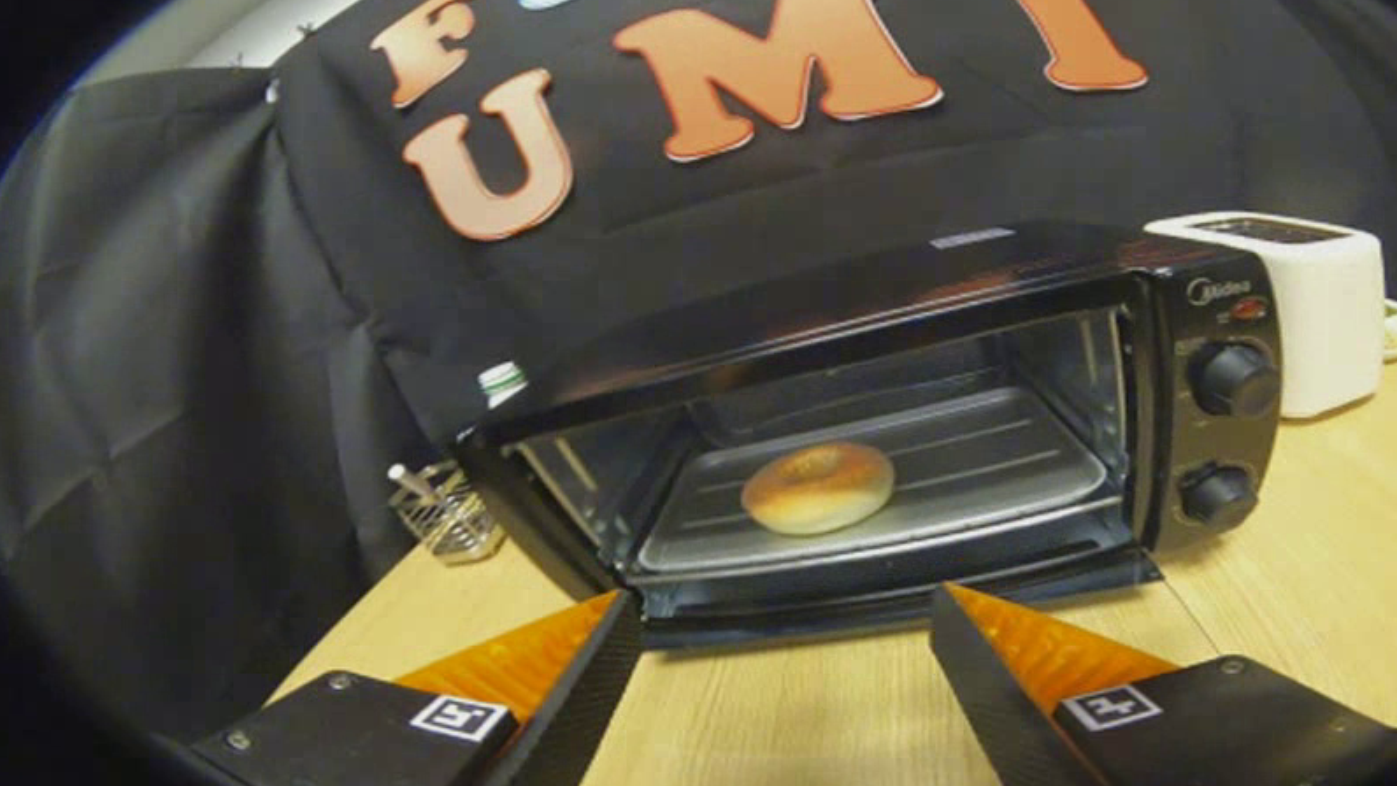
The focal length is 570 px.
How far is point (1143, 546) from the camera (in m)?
0.212
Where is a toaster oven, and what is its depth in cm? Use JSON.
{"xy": [873, 327], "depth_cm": 19.3}
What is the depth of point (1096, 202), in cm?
62.0
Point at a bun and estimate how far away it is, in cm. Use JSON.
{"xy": [816, 486], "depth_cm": 26.7}
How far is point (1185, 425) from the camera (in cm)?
17.9
